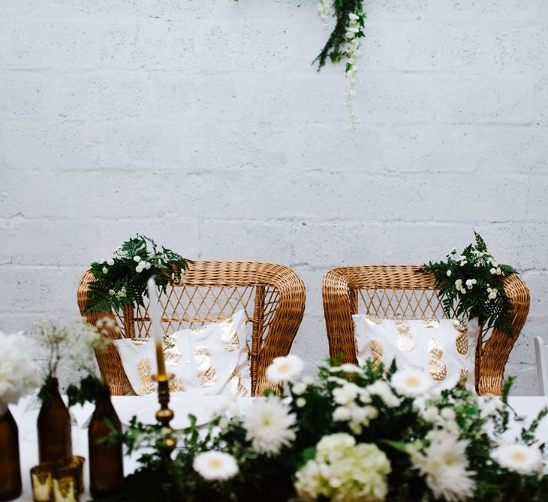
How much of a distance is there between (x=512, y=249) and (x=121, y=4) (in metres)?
1.61

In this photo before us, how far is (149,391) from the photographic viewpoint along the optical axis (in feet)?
5.53

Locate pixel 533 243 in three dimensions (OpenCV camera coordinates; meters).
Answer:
(0.93, -0.03, 2.23)

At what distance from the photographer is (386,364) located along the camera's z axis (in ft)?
5.61

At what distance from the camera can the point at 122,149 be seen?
218 centimetres

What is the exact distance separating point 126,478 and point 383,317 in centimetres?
145

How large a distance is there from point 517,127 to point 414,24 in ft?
1.68

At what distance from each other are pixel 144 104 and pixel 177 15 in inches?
12.6

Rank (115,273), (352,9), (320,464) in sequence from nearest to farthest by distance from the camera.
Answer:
(320,464) → (115,273) → (352,9)

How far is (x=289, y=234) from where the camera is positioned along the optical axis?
2215mm

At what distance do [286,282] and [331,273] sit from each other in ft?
0.46

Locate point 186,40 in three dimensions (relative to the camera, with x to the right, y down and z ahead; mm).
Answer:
(-300, -723, 2145)

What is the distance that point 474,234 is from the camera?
223cm

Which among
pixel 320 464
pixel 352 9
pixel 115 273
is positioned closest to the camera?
pixel 320 464

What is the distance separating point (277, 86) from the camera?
7.09ft

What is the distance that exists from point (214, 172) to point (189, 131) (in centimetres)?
17

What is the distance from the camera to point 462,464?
28.8 inches

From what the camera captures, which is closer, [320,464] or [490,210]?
[320,464]

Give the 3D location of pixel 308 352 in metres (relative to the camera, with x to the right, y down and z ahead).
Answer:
(0.12, 0.36, 2.25)

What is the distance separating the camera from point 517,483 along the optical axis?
788mm

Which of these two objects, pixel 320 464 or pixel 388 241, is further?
pixel 388 241

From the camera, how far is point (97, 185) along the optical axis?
86.5 inches

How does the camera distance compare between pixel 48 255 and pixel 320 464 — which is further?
pixel 48 255
